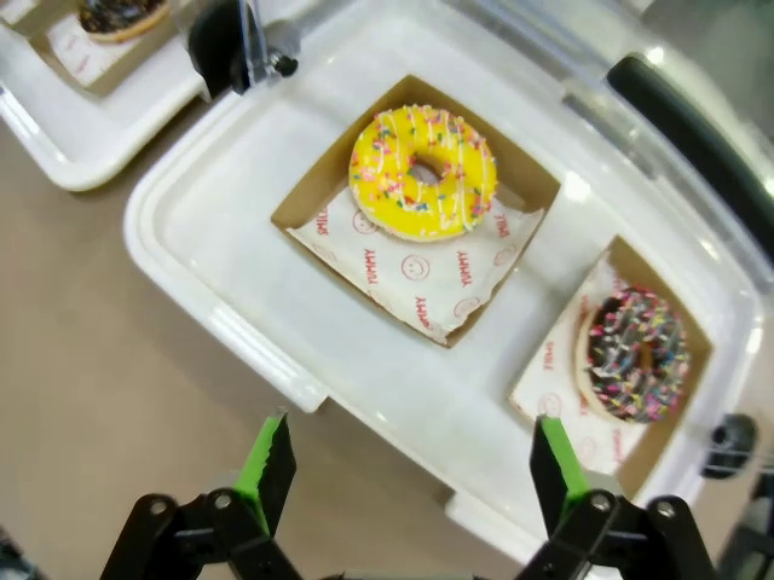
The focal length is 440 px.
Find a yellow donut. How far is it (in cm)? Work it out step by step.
Pixel: (415, 210)
Opposite edges: (352, 154), (493, 192)
Apparent size = sqrt((493 - 352)**2 + (192 - 154)**2) = 146 px
Real size ~ 9.2 cm
Distance = focal length * real size / apparent size = 440 * 9.2 / 146 = 27.7 cm
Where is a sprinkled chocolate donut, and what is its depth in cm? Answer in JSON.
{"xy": [633, 357], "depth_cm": 25.1}
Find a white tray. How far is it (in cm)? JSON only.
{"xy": [202, 238], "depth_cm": 25.9}
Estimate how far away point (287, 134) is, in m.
0.28
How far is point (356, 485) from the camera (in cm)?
25.9
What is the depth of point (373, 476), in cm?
26.2
